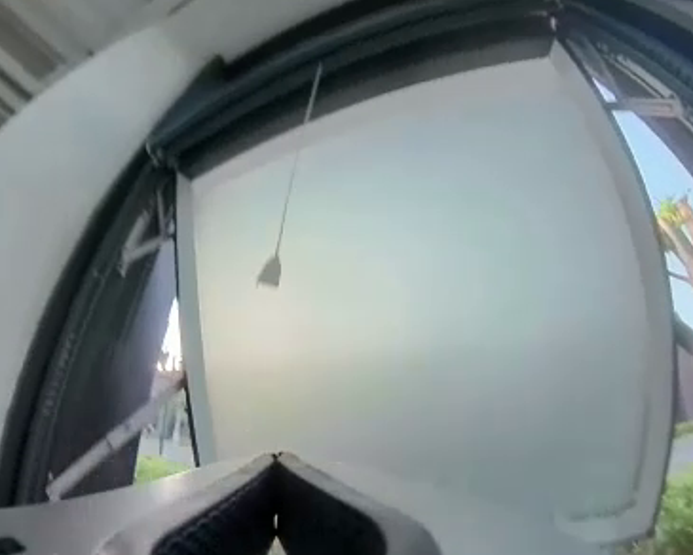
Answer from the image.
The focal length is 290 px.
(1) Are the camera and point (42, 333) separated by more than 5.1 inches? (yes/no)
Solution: yes
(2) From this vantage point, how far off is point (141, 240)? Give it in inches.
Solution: 18.0 inches
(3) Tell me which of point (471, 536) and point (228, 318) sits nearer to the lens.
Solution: point (471, 536)
